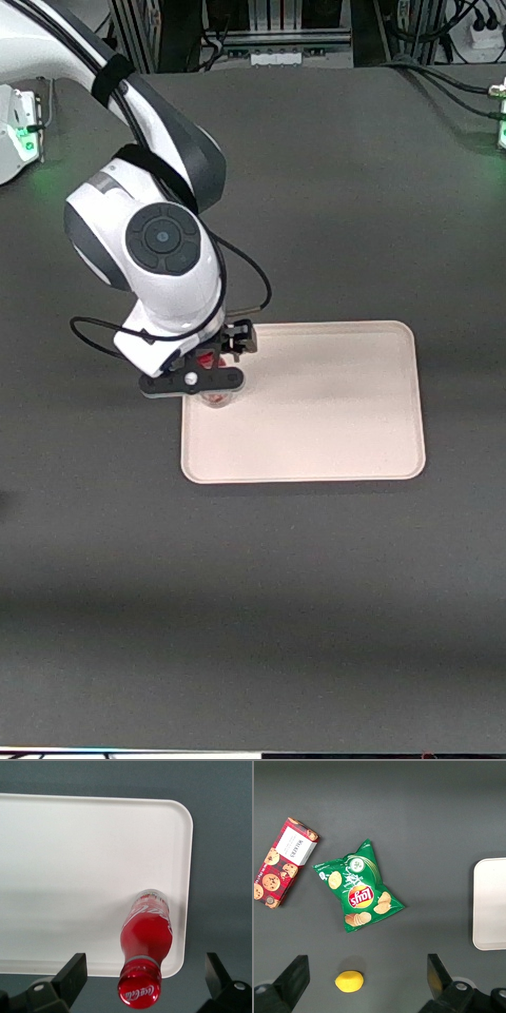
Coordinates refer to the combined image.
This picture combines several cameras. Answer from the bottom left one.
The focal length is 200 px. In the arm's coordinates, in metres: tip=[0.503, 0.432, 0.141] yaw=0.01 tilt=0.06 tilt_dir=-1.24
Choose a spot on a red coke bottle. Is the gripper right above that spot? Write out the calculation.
Red coke bottle: at (146, 931)
Going straight down, the gripper lands at: (144, 956)
Gap right in the image ≈ 0.001 m
Gap up in the image ≈ 0.011 m
Image right, in the arm's axes = (cos(yaw), sin(yaw)) = (cos(0.01), sin(0.01)) = (1.000, 0.010)
Image up, in the arm's axes = (-sin(yaw), cos(yaw)) = (-0.010, 1.000)
Move = gap right · image right + gap up · image up = 0.001 · (1.000, 0.010) + 0.011 · (-0.010, 1.000) = (0.001, 0.011) m
New position = tip + move = (0.503, 0.432) + (0.001, 0.011) = (0.504, 0.443) m
Distance to move = √(0.001² + 0.011²) = 0.011 m
Lined up (within 0.02 m)? 0.011 < 0.02, so yes
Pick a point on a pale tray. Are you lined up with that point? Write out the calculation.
Pale tray: at (65, 866)
Going straight down, the gripper lands at: (144, 956)
Gap right in the image ≈ -0.119 m
Gap up in the image ≈ 0.059 m
Image right, in the arm's axes = (cos(yaw), sin(yaw)) = (cos(0.01), sin(0.01)) = (1.000, 0.010)
Image up, in the arm's axes = (-sin(yaw), cos(yaw)) = (-0.010, 1.000)
Move = gap right · image right + gap up · image up = -0.119 · (1.000, 0.010) + 0.059 · (-0.010, 1.000) = (-0.120, 0.058) m
New position = tip + move = (0.503, 0.432) + (-0.120, 0.058) = (0.383, 0.490) m
Distance to move = √((-0.120)² + 0.058²) = 0.133 m
Lined up (within 0.02 m)? 0.133 ≥ 0.02, so no
